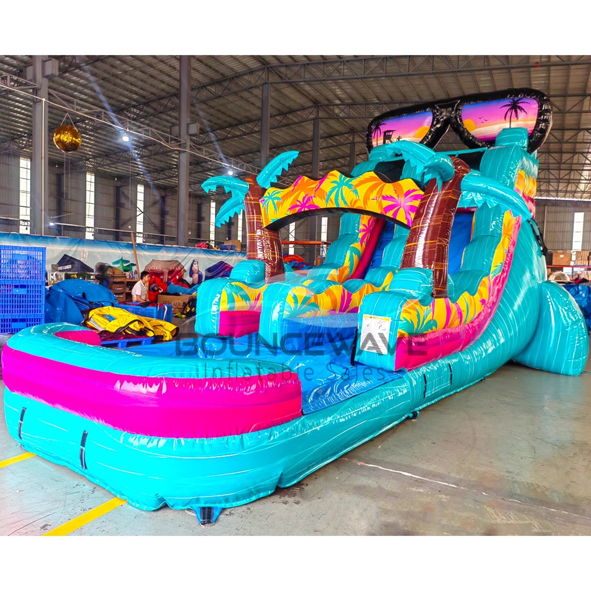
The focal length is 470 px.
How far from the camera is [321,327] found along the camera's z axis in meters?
3.64

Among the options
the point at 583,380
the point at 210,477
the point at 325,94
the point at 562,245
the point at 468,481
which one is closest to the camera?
the point at 210,477

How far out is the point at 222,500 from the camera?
6.89ft

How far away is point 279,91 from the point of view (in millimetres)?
14188

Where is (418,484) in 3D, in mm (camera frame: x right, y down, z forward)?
(635, 975, 2438)

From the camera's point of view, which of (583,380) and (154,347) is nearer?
(154,347)

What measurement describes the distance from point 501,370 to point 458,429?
2.24 meters

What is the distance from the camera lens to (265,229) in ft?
13.6

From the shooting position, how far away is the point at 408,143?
3529mm

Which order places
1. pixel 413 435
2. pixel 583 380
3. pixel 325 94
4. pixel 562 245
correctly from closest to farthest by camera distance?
1. pixel 413 435
2. pixel 583 380
3. pixel 325 94
4. pixel 562 245

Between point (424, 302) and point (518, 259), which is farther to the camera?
point (518, 259)

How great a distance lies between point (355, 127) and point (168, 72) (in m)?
7.91

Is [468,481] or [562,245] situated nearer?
[468,481]

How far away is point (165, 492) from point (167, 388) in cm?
46

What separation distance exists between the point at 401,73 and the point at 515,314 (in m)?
9.41

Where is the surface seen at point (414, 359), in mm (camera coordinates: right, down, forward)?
(813, 437, 3238)

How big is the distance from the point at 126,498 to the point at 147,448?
0.34 m

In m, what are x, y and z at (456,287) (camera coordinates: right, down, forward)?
(1.37, -0.07, 4.02)

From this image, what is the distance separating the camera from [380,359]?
3.14m

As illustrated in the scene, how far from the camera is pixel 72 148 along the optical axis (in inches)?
287

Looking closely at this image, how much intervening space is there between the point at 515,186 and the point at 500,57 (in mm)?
8548

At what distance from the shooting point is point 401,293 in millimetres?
3262

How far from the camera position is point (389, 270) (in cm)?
455
